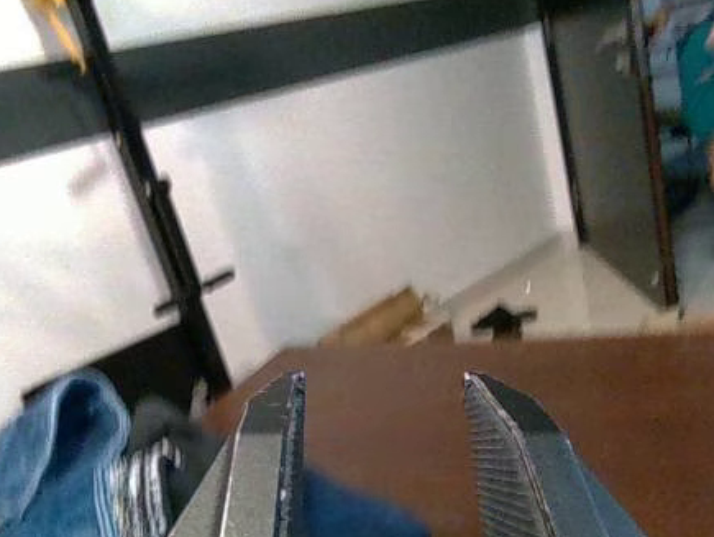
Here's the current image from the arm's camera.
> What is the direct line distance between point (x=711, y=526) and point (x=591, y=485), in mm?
~310 mm
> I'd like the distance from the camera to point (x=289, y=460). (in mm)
~84 mm
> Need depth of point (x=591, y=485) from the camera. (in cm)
~8.0 cm
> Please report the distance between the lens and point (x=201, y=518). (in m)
~0.074 m
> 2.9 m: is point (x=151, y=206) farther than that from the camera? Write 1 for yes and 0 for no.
0
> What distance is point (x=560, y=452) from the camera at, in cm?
~8.5 cm
